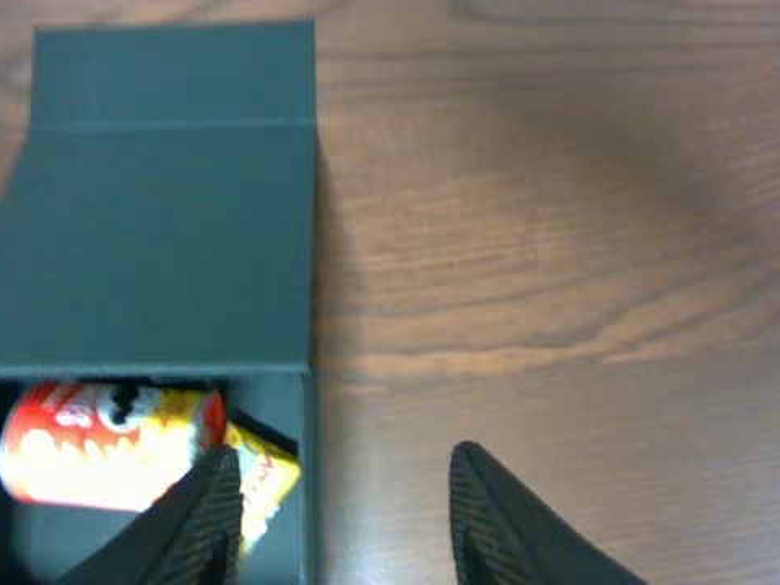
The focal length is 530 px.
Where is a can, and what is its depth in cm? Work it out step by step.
Position in the image: (103, 441)
Edge pixels: (106, 507), (116, 384)
Span in pixels = sqrt((116 - 106)^2 + (507 - 384)^2) = 123 px
Real span: about 6.5 cm
Depth = focal length * real span / span in pixels = 530 * 6.5 / 123 = 28.0 cm
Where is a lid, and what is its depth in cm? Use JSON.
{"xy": [138, 277], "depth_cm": 29.5}
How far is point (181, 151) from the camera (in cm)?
35.1
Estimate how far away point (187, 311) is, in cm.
28.2
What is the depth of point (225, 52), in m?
0.37
